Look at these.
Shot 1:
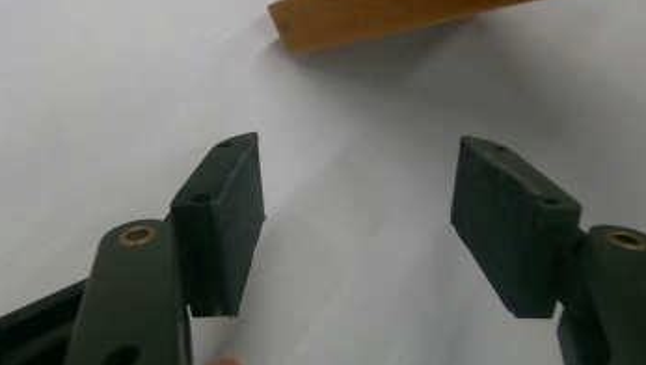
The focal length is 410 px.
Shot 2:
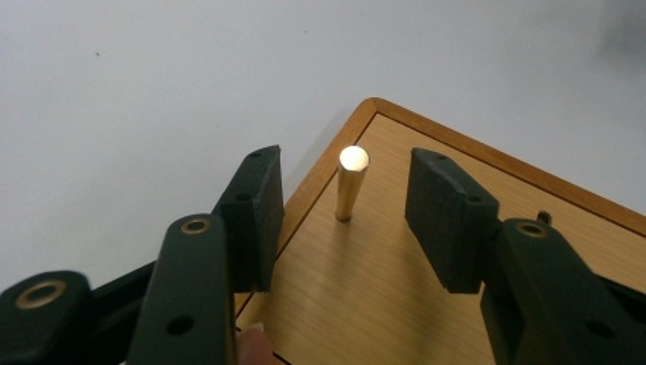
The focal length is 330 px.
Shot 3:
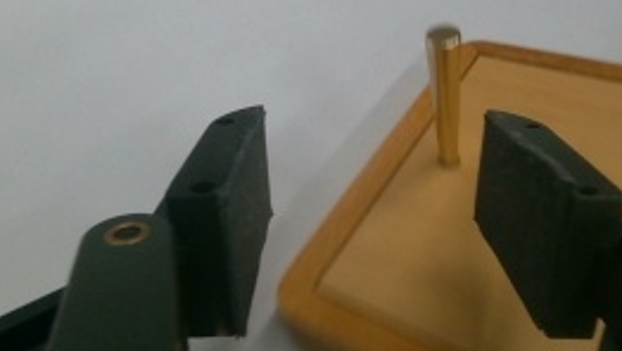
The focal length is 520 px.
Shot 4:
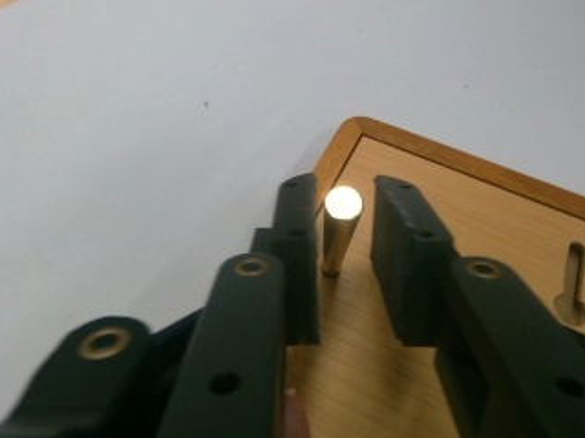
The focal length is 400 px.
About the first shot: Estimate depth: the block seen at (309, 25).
Around 149 mm.
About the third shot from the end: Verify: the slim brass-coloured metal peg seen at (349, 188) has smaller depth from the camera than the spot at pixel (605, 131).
Yes.
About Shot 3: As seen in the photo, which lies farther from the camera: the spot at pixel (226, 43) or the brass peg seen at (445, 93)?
The spot at pixel (226, 43).
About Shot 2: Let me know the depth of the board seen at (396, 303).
Around 125 mm.
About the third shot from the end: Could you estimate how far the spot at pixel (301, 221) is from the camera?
Around 139 mm.
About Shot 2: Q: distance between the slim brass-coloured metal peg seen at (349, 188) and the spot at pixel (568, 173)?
Around 131 mm.
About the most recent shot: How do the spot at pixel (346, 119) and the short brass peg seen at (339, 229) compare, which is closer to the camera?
The short brass peg seen at (339, 229).
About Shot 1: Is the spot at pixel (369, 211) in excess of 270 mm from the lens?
No.
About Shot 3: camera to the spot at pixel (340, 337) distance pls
Around 114 mm.
